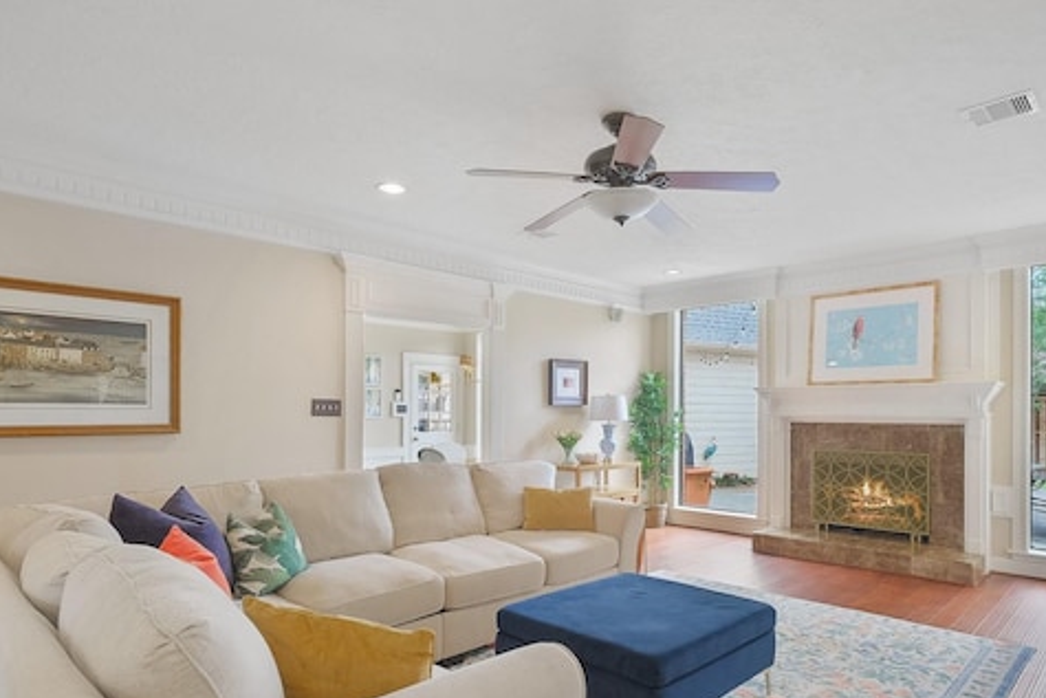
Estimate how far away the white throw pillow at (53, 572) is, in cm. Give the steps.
Endpoints: (102, 518), (31, 604)
True size ≈ 23.9 cm
Size in pixels = √((102 − 31)² + (604 − 518)²) = 112 px
Focal length ≈ 640 px
Depth = focal length × true size ÷ size in pixels = 640 × 23.9 ÷ 112 = 136.6 cm
